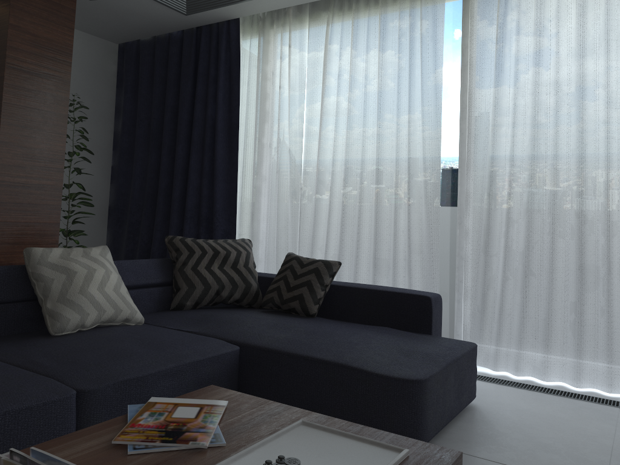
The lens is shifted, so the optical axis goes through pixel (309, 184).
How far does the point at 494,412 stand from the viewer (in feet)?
8.40

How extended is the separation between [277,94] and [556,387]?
9.34 feet

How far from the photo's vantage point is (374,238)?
3749 mm

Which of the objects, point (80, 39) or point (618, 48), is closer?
point (618, 48)

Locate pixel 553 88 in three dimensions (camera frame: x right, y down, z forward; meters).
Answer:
(1.45, -0.58, 3.20)

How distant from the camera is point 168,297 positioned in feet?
10.5

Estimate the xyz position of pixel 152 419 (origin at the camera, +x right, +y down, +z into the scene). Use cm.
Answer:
(-40, 60, 135)

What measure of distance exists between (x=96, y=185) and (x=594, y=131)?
4240mm

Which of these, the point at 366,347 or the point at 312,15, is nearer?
the point at 366,347

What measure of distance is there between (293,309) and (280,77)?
2.00 meters

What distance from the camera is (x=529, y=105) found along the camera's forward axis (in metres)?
3.27

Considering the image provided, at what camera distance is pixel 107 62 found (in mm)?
5247

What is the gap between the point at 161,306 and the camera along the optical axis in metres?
3.17

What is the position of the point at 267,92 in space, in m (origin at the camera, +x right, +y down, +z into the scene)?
(-0.35, -0.77, 4.44)

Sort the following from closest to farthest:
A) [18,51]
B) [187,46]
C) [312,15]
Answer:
1. [18,51]
2. [312,15]
3. [187,46]

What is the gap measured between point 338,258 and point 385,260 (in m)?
0.36

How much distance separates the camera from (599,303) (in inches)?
118

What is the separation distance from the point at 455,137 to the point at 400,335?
153 centimetres

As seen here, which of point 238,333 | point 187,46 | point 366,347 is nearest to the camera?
point 366,347

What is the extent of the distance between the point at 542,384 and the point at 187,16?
3.78 m

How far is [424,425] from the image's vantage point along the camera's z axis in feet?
6.72

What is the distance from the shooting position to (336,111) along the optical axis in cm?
402

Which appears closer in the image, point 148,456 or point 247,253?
point 148,456
